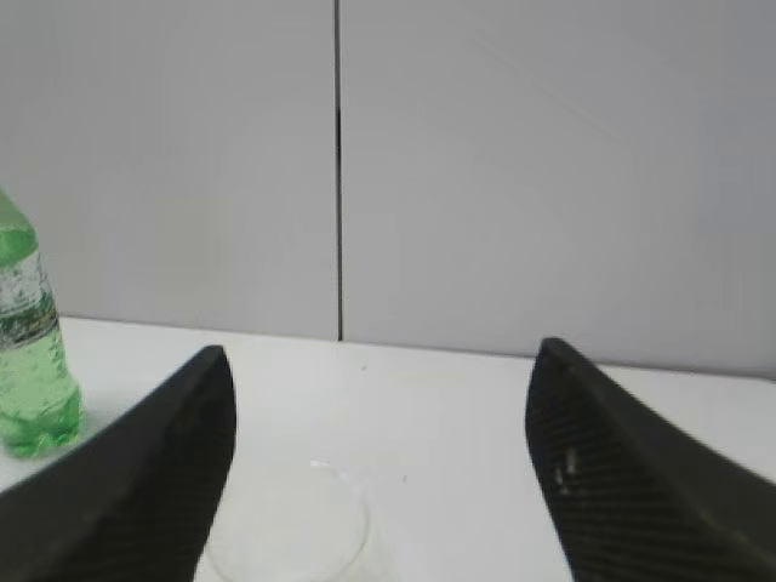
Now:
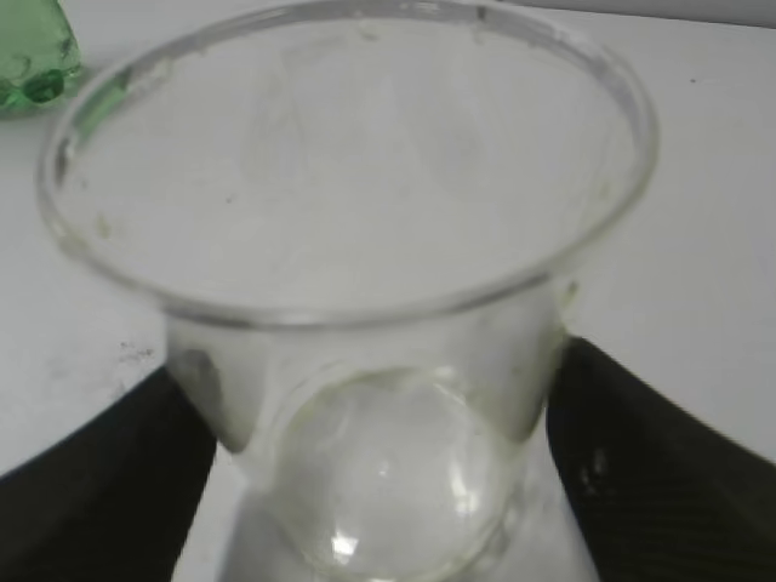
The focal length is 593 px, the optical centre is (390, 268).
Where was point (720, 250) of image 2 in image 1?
[449, 504]
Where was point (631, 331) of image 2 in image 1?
[407, 556]
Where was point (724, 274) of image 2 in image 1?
[449, 518]
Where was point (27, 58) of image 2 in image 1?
[58, 423]
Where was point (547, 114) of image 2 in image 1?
[368, 425]
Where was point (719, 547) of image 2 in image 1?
on the gripper
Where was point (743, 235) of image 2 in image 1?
[459, 494]
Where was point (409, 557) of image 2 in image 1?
out of view
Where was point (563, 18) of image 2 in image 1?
[376, 351]
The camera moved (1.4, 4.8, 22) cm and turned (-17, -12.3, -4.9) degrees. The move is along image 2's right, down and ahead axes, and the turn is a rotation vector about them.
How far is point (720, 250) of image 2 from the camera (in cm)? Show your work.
In image 1: (449, 504)
Lens distortion: small
With the camera's turn undone = (449, 504) rotated by (17, 12.3, 4.9) degrees = (561, 331)
Shift in x = 561 - 720 = -159 px
Pixels from centre = 561 - 390 = 171 px
Depth = (focal length · move right - pixels from centre · move ahead) / shift = (593 · 1.4 - 171 · 22) / (-159) = (830.2 - 3762) / (-159) = -2931.8 / (-159) = 18.4 cm
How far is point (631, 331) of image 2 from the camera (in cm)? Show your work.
In image 1: (407, 556)
Lens distortion: small
With the camera's turn undone = (407, 556) rotated by (17, 12.3, 4.9) degrees = (514, 370)
Shift in x = 514 - 631 = -117 px
Pixels from centre = 514 - 390 = 124 px
Depth = (focal length · move right - pixels from centre · move ahead) / shift = (593 · 1.4 - 124 · 22) / (-117) = (830.2 - 2728) / (-117) = -1897.8 / (-117) = 16.2 cm
